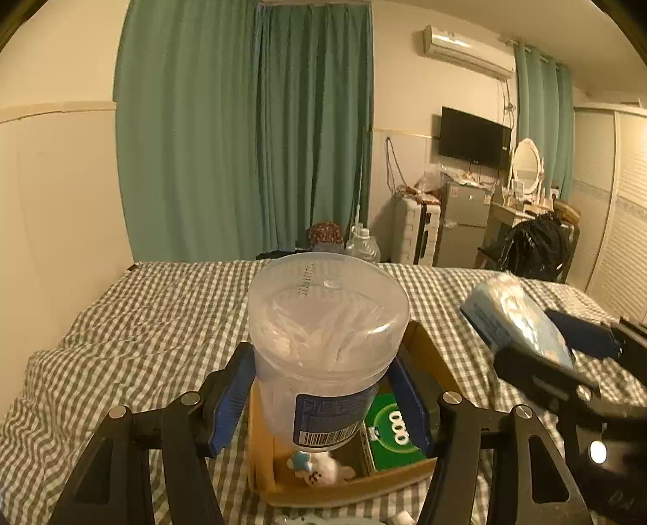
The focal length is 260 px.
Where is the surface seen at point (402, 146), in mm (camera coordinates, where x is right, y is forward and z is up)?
(659, 1975, 976)

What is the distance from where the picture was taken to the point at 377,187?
7.017 feet

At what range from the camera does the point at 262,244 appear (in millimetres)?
2336

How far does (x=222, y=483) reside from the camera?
7.99 inches

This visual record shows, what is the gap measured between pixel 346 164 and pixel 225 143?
3.618ft

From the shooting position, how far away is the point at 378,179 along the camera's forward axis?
83.23 inches

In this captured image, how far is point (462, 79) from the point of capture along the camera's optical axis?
1652 mm

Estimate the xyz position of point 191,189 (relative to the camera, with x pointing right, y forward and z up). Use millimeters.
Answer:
(-600, 1061, 342)

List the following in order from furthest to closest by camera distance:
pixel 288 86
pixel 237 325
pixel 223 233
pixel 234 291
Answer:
1. pixel 288 86
2. pixel 223 233
3. pixel 234 291
4. pixel 237 325

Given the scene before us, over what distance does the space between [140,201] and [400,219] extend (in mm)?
1709

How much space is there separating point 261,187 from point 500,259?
1.87 metres

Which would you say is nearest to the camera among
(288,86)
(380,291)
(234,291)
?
(380,291)

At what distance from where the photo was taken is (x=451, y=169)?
1975 mm

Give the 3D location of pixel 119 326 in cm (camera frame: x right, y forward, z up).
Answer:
(-41.2, 40.0, -12.2)

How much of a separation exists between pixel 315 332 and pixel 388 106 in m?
2.29

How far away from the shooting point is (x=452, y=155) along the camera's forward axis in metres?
1.91

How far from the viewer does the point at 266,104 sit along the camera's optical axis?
186.6cm

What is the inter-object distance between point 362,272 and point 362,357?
1.56 inches

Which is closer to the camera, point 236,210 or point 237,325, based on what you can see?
point 237,325

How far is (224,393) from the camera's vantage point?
0.243ft

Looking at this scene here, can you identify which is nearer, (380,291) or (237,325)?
(380,291)

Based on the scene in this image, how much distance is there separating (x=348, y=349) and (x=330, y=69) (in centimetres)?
240.3

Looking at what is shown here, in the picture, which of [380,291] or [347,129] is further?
[347,129]
